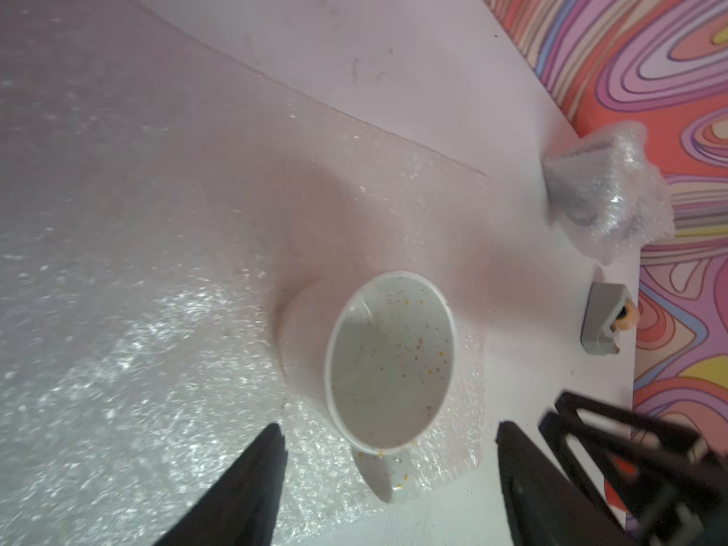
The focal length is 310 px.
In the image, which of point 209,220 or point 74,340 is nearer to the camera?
point 74,340

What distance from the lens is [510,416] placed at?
1.207 ft

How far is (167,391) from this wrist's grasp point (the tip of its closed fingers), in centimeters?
15.1

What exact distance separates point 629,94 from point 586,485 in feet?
1.844

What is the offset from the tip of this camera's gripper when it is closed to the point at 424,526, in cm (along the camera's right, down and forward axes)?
(5.0, 17.6, 19.3)

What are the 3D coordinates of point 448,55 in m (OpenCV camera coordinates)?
(0.094, -0.225, 0.326)

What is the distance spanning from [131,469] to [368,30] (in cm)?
34.0

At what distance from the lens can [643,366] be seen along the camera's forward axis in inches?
25.74

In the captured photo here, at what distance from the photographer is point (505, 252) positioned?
372mm

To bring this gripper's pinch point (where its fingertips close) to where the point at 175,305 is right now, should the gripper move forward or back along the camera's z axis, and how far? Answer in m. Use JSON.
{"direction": "forward", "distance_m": 0.093}

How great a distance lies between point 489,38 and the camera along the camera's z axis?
0.368 meters

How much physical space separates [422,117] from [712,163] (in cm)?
63.6

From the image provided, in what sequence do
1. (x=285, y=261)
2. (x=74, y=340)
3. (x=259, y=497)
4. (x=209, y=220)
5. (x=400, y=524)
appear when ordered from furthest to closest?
1. (x=400, y=524)
2. (x=285, y=261)
3. (x=209, y=220)
4. (x=74, y=340)
5. (x=259, y=497)

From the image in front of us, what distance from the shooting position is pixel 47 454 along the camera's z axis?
0.161 meters

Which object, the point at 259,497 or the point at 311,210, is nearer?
the point at 259,497

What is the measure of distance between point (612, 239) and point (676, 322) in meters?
0.468

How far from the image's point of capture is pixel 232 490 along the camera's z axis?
0.071 meters

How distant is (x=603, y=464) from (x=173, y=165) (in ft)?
1.012

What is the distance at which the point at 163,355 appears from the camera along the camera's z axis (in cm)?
18.6

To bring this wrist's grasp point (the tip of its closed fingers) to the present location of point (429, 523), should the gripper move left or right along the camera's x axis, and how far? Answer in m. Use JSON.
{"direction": "right", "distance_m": 0.056}

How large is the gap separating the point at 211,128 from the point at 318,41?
112 millimetres

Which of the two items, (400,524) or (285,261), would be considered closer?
(285,261)

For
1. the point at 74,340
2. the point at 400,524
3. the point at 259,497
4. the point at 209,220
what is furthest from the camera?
the point at 400,524

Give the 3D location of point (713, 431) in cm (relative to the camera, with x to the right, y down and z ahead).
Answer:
(67.9, 28.8, 54.0)

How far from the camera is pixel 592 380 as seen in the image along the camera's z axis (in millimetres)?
505

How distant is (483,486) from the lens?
33.7 centimetres

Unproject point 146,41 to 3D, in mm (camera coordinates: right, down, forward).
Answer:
(-124, -125, 184)
